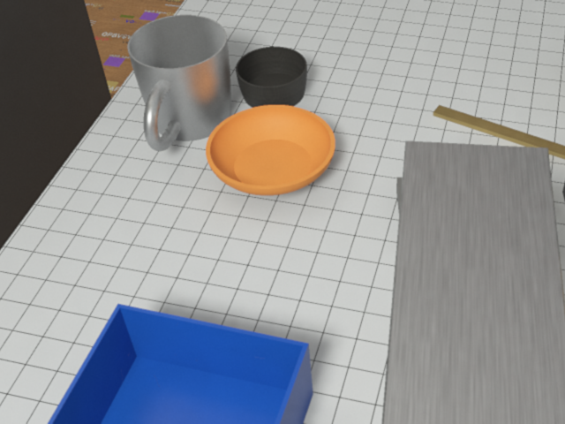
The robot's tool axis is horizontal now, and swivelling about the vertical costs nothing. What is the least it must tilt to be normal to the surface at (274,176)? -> 90 deg
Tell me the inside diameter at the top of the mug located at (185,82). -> 71 mm
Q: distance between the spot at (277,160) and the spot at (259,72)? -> 116 mm
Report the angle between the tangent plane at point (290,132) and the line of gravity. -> 52 deg
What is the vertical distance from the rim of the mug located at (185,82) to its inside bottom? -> 68 mm
